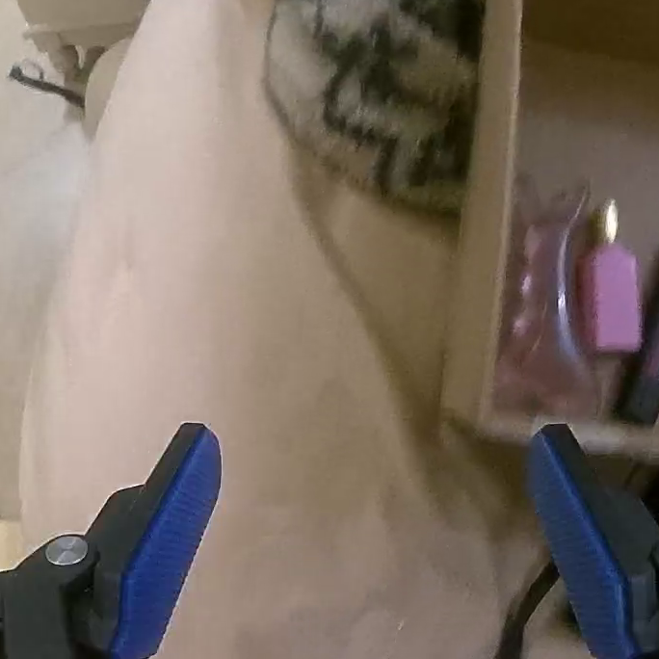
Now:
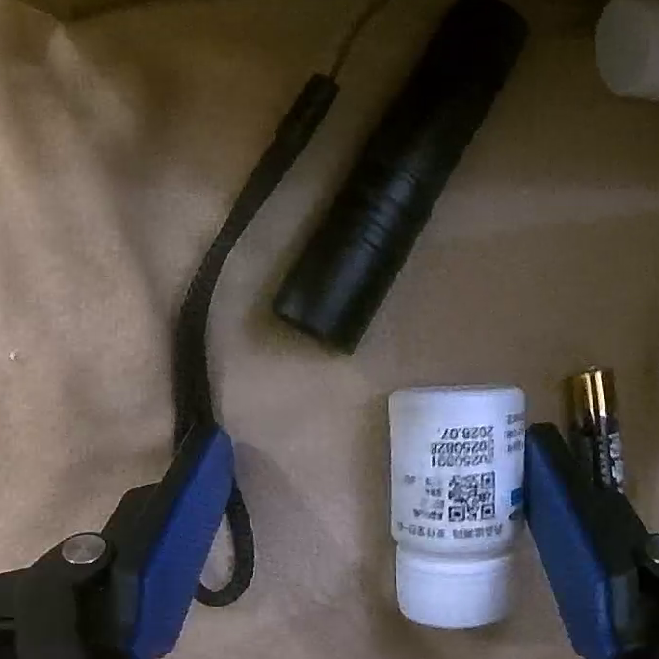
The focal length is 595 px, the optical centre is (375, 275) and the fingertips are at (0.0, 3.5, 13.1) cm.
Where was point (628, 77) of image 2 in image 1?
out of view
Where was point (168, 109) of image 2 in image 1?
[517, 503]
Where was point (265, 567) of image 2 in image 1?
out of view
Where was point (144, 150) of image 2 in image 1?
[504, 523]
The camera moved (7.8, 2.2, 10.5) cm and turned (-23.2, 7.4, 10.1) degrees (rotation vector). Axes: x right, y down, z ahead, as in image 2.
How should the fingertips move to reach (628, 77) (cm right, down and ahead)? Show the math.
Same point in image 1: out of view, so can't triangulate
Depth ≈ 12.3 cm
Right of the camera ≈ 5.9 cm
Down from the camera ≈ -4.6 cm
Offset = (right, down, depth) - fingertips = (5.9, -4.6, 12.3) - (0.0, 3.5, 13.1) = (5.9, -8.1, -0.8) cm
Between the fingers? no
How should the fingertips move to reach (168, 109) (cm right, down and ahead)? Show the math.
Same point in image 1: (517, 503)
Lens distortion: too large to triangulate
Depth ≈ 12.1 cm
Right of the camera ≈ -4.5 cm
Down from the camera ≈ -3.6 cm
Offset = (right, down, depth) - fingertips = (-4.5, -3.6, 12.1) - (0.0, 3.5, 13.1) = (-4.5, -7.1, -1.0) cm
Between the fingers? no
